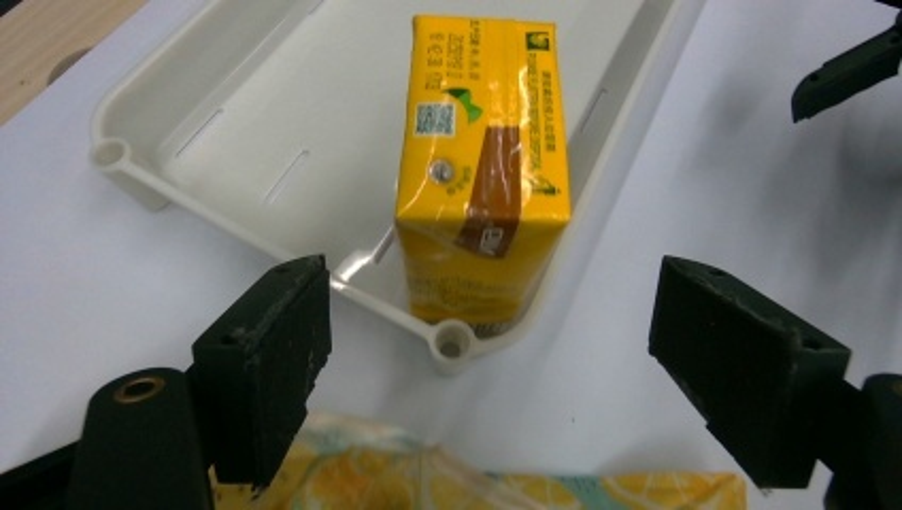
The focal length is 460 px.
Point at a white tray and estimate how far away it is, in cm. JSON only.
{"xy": [249, 126], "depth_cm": 24.4}
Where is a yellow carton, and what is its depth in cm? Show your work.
Pixel: (483, 183)
Edge pixels: (401, 176), (566, 176)
Size in the image = 566 - 401 = 165 px
True size ≈ 3.9 cm
Depth = focal length · true size / size in the image = 460 · 3.9 / 165 = 10.9 cm
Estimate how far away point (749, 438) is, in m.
0.072
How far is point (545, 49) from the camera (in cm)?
12.3
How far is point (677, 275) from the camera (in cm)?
8.8
